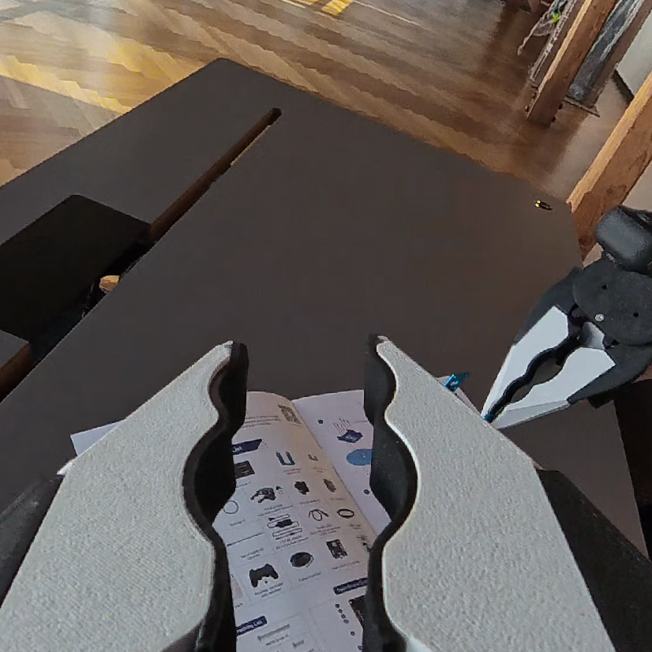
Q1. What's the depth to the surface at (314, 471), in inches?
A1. 20.2

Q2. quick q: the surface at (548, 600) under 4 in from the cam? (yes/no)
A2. yes

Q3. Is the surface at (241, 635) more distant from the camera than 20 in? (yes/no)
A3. no

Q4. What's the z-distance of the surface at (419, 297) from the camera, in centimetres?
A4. 83.6

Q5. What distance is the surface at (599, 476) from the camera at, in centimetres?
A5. 66.5

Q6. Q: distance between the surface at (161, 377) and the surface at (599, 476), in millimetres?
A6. 463

